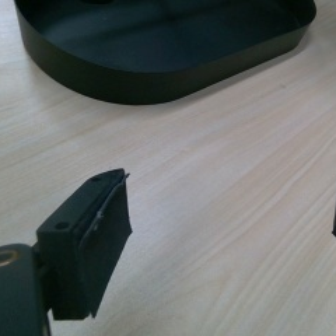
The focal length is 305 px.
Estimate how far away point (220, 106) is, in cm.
23.6
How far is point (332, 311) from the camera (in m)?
0.170
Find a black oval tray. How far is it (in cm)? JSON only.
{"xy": [138, 80], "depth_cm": 19.4}
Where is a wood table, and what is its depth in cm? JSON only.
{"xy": [242, 161], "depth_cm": 21.2}
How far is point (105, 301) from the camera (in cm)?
14.1
